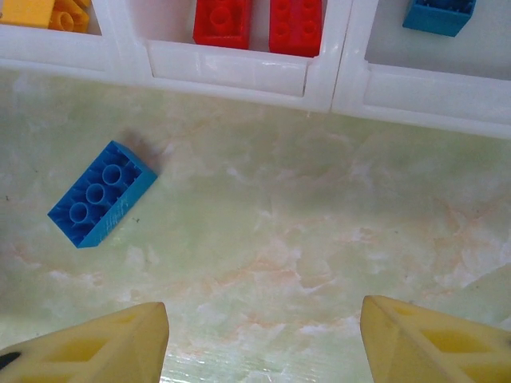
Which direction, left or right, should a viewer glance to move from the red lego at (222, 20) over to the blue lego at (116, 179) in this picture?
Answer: left
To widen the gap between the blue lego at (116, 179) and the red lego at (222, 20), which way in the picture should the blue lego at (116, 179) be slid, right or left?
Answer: left
